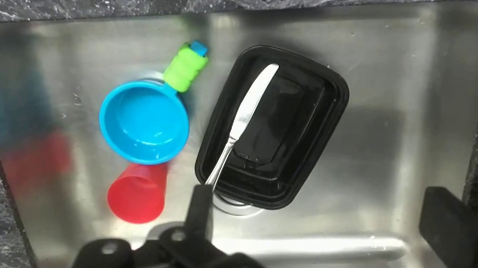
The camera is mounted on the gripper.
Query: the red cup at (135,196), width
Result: Approx. 7.6 cm.
